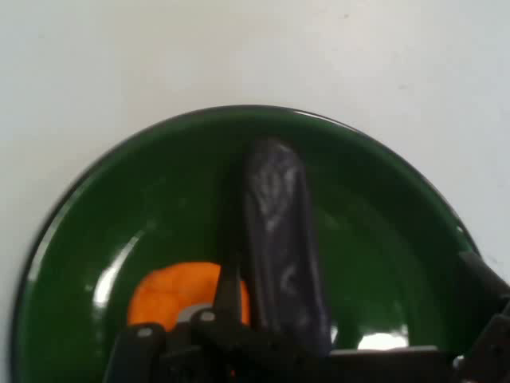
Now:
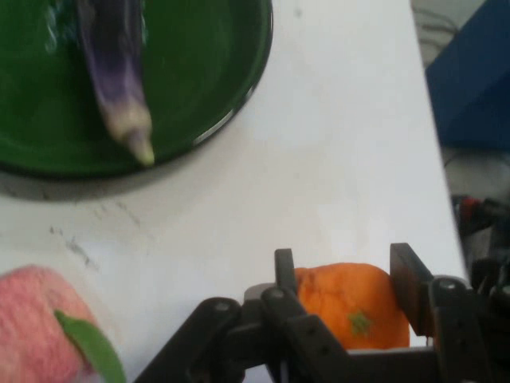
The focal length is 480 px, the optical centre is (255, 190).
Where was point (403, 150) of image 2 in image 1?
out of view
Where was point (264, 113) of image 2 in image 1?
out of view
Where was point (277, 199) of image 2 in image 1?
out of view
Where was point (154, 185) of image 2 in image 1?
out of view
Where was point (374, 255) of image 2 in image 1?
out of view
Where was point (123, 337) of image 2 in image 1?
out of view
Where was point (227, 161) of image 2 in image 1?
out of view
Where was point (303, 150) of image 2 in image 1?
out of view
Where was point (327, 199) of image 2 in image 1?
out of view
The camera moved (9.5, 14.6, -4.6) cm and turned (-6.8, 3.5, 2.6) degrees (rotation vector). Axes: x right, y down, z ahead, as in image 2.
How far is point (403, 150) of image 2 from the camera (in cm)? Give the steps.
In image 1: out of view, so can't triangulate
Depth ≈ 30.1 cm
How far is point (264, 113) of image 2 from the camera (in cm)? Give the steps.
In image 1: out of view, so can't triangulate
Depth ≈ 29.1 cm
